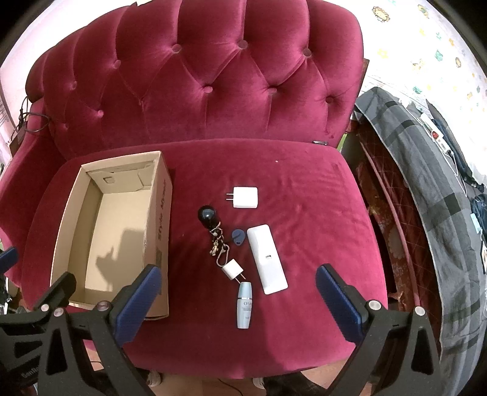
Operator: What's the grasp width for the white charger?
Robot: About 5.3 cm
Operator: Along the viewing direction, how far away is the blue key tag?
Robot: About 37.1 cm
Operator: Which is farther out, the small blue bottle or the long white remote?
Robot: The long white remote
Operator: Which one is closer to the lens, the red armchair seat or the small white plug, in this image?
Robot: The small white plug
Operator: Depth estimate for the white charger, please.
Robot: About 38.7 cm
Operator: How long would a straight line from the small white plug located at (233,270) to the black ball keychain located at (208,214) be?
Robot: About 11.2 cm
